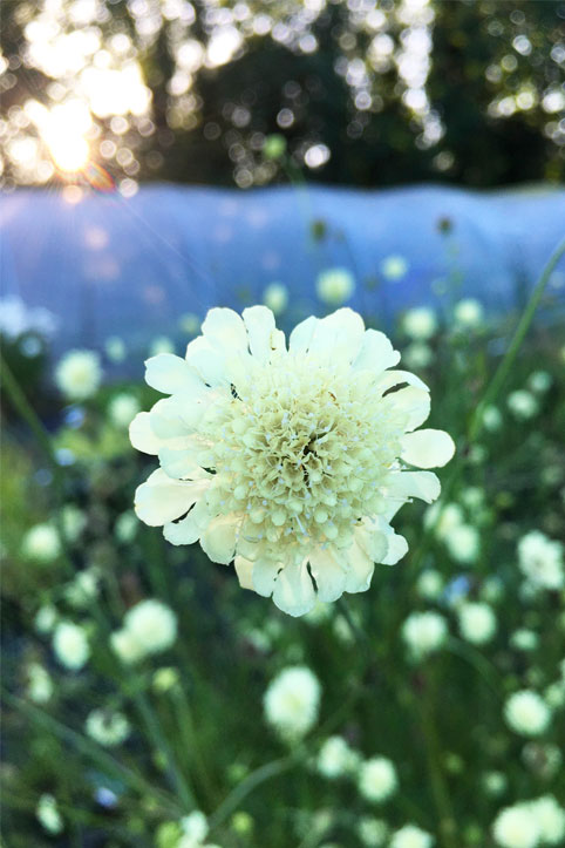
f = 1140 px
point [419, 447] depth (from camera) (centimeters): 20
the flower center z distance from camera (centimeters): 19
the pincushion floret at [287, 452] to point [371, 375] straight line (centimeters): 2
depth to the flower petal at [167, 497] (centimeters): 19
